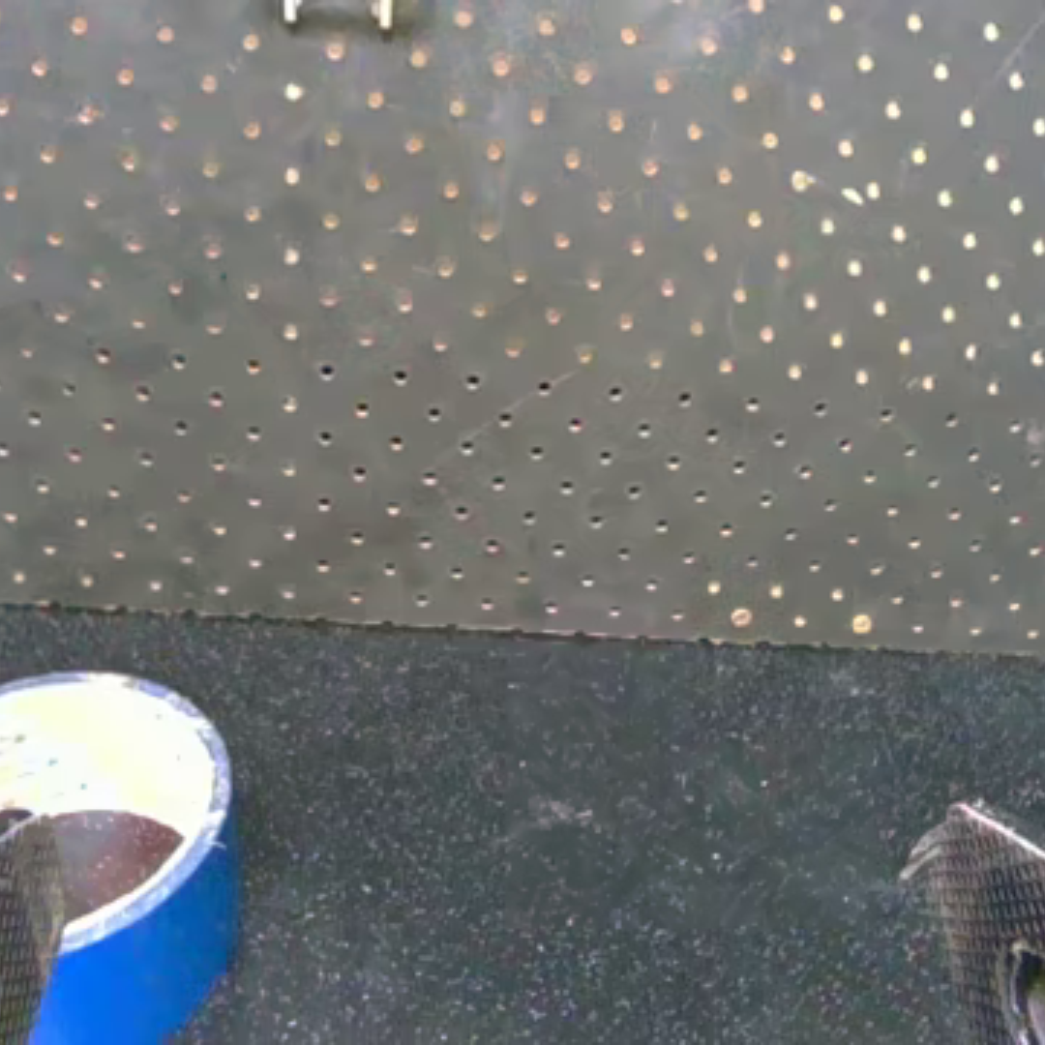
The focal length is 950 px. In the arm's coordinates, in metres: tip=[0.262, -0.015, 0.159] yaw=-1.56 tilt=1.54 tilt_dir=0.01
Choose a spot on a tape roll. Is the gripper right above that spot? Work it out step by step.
Tape roll: at (88, 750)
Where the gripper would land: below the image
Offset right in the image ≈ -0.105 m
Offset up in the image ≈ 0.124 m
Image right, in the arm's axes = (cos(yaw), sin(yaw)) = (cos(-1.56), sin(-1.56)) = (0.011, -1.000)
Image up, in the arm's axes = (-sin(yaw), cos(yaw)) = (1.000, 0.011)
Move = offset right × image right + offset up × image up = -0.105 × (0.011, -1.000) + 0.124 × (1.000, 0.011) = (0.123, 0.106) m
Target = tip + move = (0.262, -0.015) + (0.123, 0.106) = (0.385, 0.091) m
Distance to move = √(0.123² + 0.106²) = 0.162 m
Lined up (within 0.02 m)? 0.162 ≥ 0.02, so no
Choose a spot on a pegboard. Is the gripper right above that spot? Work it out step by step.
Pegboard: at (753, 320)
Where the gripper would land: below the image
Offset right in the image ≈ 0.082 m
Offset up in the image ≈ 0.241 m
Image right, in the arm's axes = (cos(yaw), sin(yaw)) = (cos(-1.56), sin(-1.56)) = (0.011, -1.000)
Image up, in the arm's axes = (-sin(yaw), cos(yaw)) = (1.000, 0.011)
Move = offset right × image right + offset up × image up = 0.082 × (0.011, -1.000) + 0.241 × (1.000, 0.011) = (0.242, -0.079) m
Target = tip + move = (0.262, -0.015) + (0.242, -0.079) = (0.504, -0.094) m
Distance to move = √(0.242² + (-0.079)²) = 0.255 m
Lined up (within 0.02 m)? 0.255 ≥ 0.02, so no
